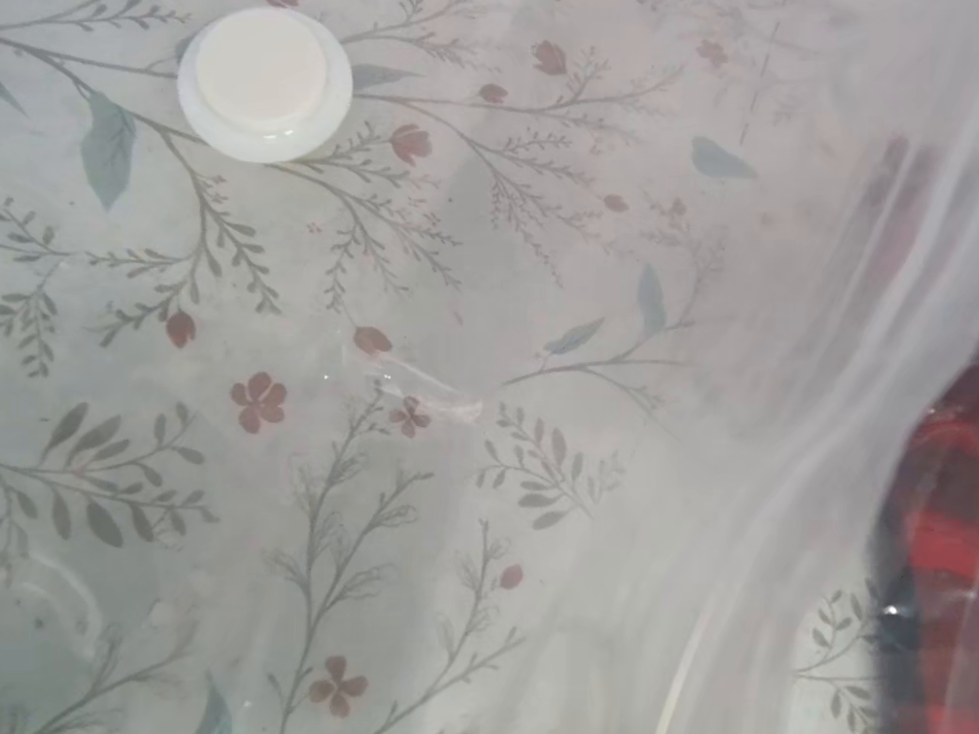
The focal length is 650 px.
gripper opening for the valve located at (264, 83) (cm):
5.7
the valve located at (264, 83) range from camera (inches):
8.7
